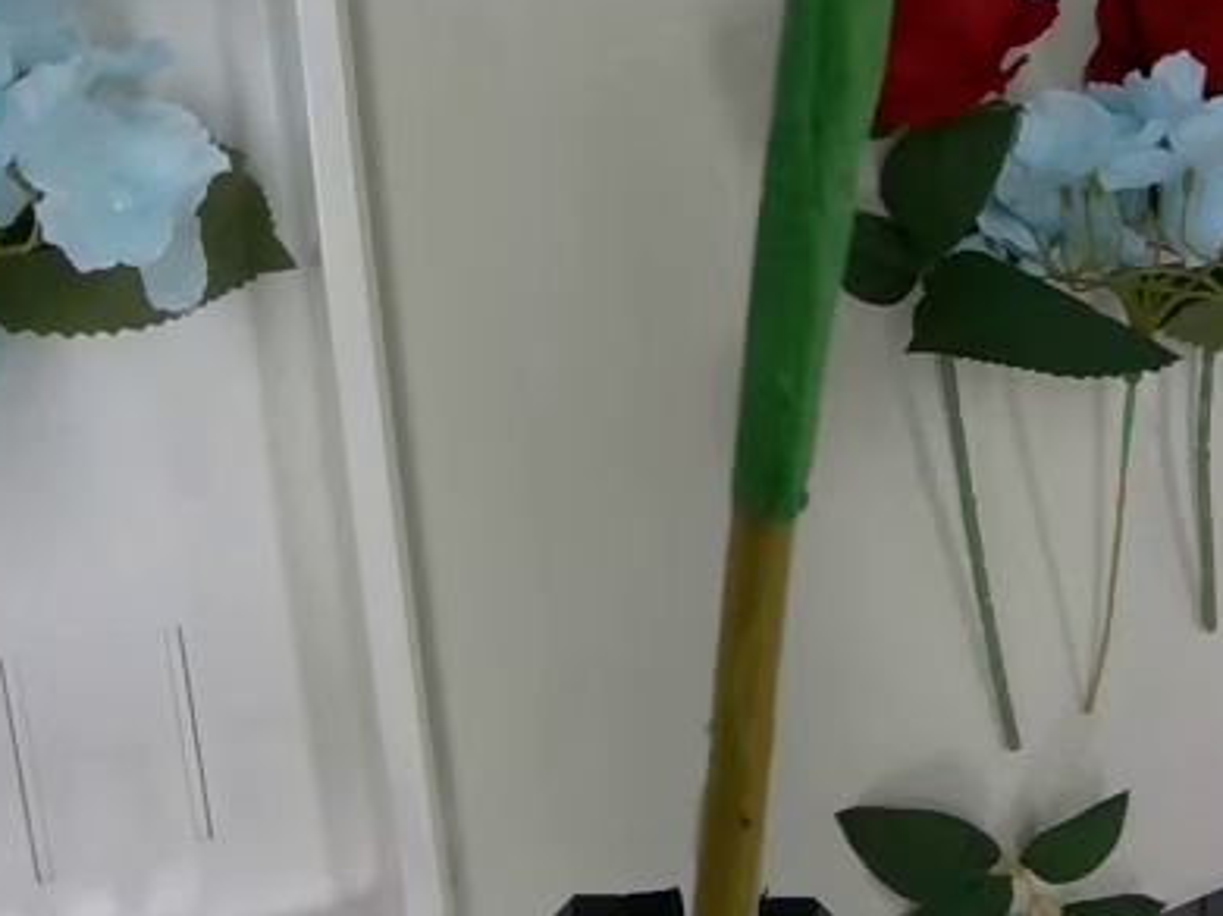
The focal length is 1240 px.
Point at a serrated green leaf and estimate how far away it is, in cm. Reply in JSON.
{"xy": [1083, 842], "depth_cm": 51.9}
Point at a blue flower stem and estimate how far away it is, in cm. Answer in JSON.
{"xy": [1208, 494], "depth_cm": 55.9}
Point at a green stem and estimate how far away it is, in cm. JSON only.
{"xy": [976, 572], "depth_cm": 51.3}
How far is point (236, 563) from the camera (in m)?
0.39
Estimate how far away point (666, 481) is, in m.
0.46
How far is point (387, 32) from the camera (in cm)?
40.4
